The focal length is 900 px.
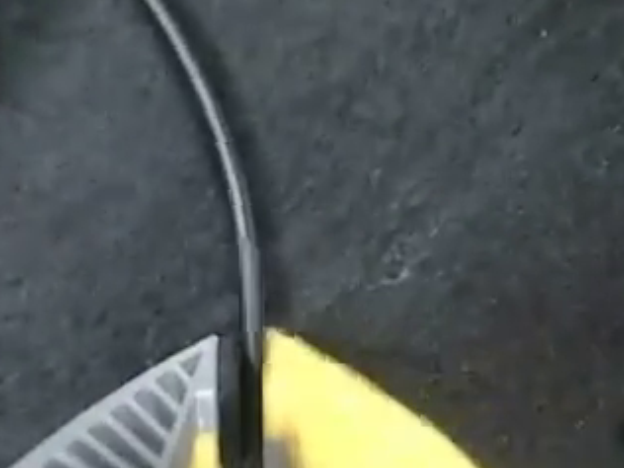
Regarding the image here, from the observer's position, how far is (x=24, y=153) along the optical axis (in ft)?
0.34

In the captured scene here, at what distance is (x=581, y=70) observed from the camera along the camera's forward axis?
0.368ft

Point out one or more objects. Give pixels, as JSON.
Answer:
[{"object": "thin black cable", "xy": [230, 164]}]

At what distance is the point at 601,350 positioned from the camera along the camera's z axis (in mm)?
121

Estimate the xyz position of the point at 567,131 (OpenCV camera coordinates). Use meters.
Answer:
(0.032, -0.013, 0.114)

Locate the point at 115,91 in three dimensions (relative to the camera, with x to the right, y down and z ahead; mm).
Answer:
(-23, -17, 104)

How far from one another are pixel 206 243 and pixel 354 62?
28 millimetres

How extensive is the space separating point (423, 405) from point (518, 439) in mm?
14

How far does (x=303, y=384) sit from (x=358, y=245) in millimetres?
18

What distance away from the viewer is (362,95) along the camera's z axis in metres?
0.11

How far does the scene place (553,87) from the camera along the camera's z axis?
0.368 ft

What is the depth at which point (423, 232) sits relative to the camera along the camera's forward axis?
0.11 metres

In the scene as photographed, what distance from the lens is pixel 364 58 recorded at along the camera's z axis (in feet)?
0.35

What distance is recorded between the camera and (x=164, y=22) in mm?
102

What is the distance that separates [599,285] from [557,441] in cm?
2.2
